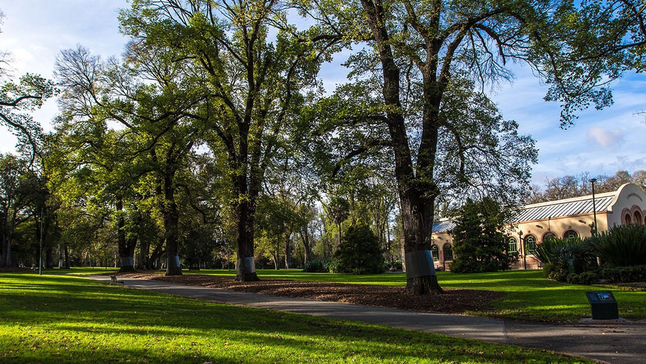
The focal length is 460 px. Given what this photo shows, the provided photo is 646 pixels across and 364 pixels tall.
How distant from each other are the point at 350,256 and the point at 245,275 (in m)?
13.6

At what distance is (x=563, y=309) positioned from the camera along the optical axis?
11.3 metres

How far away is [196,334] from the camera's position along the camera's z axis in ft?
27.8

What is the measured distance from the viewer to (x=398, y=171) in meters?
15.2

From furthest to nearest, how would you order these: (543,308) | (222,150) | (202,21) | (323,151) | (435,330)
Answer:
(222,150), (202,21), (323,151), (543,308), (435,330)

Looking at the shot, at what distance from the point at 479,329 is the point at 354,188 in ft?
23.4

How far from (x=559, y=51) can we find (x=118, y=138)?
2274 cm

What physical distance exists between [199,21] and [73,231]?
22.6 meters

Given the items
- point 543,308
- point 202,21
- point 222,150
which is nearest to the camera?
point 543,308

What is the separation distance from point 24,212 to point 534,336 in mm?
59804

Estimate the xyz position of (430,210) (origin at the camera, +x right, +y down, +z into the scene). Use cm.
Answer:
(366, 99, 1535)

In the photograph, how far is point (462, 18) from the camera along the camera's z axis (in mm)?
15339

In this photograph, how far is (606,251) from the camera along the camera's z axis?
759 inches

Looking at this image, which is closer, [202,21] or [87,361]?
[87,361]

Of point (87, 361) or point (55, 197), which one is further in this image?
point (55, 197)

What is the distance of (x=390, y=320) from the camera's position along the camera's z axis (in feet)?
35.7

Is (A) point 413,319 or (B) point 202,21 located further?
(B) point 202,21

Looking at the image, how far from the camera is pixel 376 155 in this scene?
15899 millimetres

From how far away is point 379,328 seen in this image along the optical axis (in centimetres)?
958

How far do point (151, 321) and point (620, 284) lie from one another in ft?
54.6

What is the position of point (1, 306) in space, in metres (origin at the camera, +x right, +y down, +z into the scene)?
(-8.72, 3.42, 12.44)

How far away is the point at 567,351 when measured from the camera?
23.9 feet

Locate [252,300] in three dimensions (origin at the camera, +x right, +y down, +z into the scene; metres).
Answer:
(-2.49, 4.25, 16.08)
